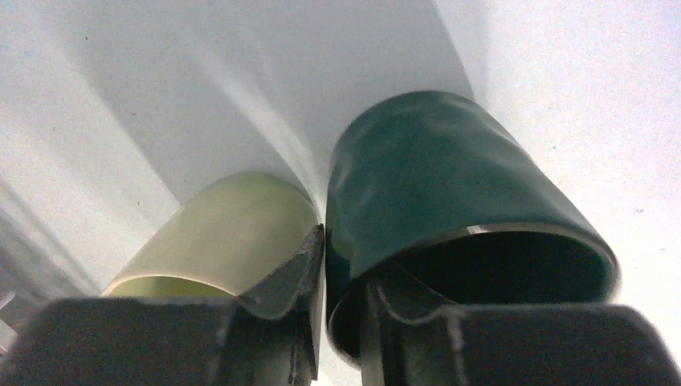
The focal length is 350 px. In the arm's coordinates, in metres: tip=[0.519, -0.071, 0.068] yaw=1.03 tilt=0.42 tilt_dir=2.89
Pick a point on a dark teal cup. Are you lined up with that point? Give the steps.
Dark teal cup: pixel (446, 207)
Where the gripper would land: (351, 180)
Error right in the picture ≈ 0.034 m
Error up in the picture ≈ 0.038 m, after correcting for the viewing angle (in raw pixels, the point is below the landing spot)
Picture right, in the arm's axes = (cos(yaw), sin(yaw)) = (cos(1.03), sin(1.03)) = (0.515, 0.857)
Picture up, in the arm's axes = (-sin(yaw), cos(yaw)) = (-0.857, 0.515)
Move = error right × picture right + error up × picture up = 0.034 × (0.515, 0.857) + 0.038 × (-0.857, 0.515) = (-0.015, 0.049) m
New position = tip + move = (0.519, -0.071) + (-0.015, 0.049) = (0.504, -0.022) m
Distance to move = √((-0.015)² + 0.049²) = 0.051 m
Lined up (within 0.02 m)? 0.051 ≥ 0.02, so no
